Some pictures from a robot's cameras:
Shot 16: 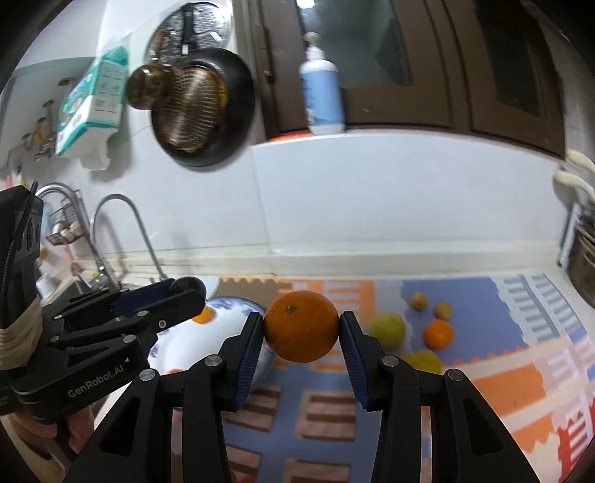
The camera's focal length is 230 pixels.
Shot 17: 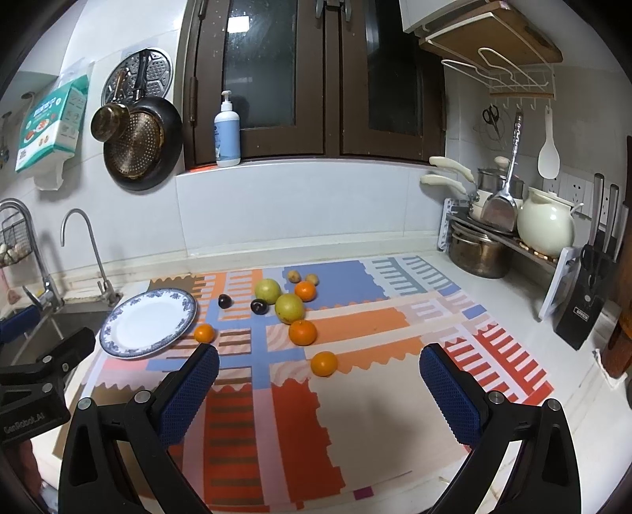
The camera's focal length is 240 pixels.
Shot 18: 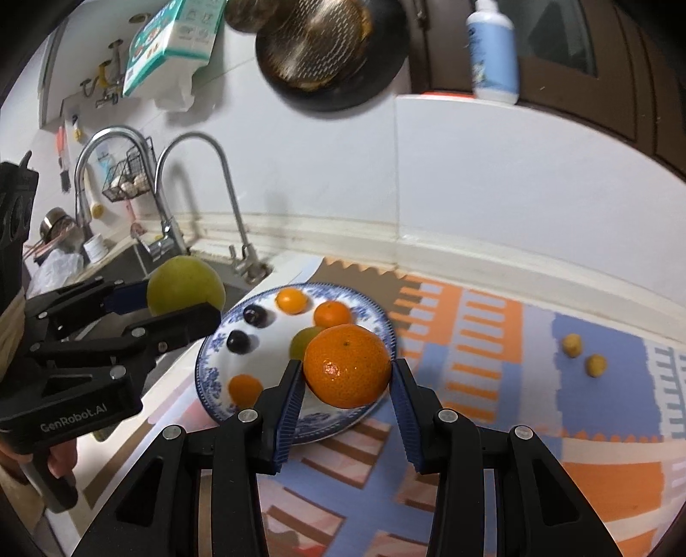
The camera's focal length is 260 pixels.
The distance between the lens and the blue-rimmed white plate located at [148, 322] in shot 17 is 0.368 m.
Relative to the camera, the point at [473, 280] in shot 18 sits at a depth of 0.338 m.
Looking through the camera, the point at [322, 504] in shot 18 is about 0.148 m away.
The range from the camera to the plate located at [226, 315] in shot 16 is 0.345 m.
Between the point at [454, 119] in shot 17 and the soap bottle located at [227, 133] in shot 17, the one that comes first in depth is the soap bottle located at [227, 133] in shot 17.
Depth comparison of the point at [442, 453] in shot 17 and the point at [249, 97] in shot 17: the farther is the point at [249, 97] in shot 17.
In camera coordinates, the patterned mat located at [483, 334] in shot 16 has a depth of 0.232 m.
